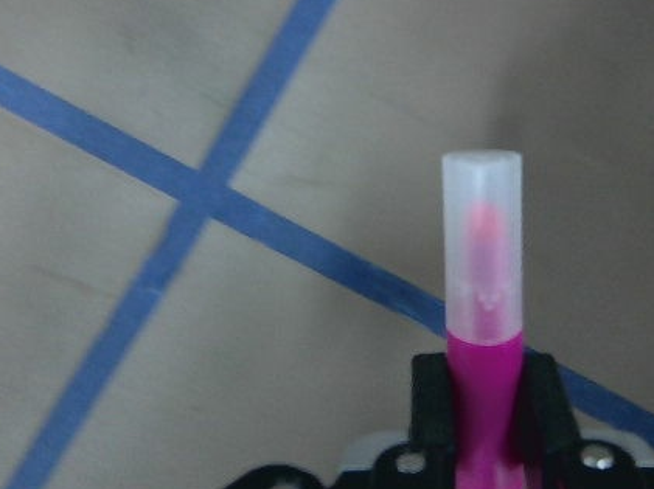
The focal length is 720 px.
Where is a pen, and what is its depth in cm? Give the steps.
Position in the image: (482, 180)
Edges: (447, 331), (520, 330)
Size in the image = sqrt((520 - 447)**2 + (331 - 330)**2) = 73 px
Actual size ~ 1.5 cm
Distance = focal length * actual size / size in the image = 720 * 1.5 / 73 = 14.8 cm
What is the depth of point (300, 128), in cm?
21.0
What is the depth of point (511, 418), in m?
0.13
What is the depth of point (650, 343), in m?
0.23
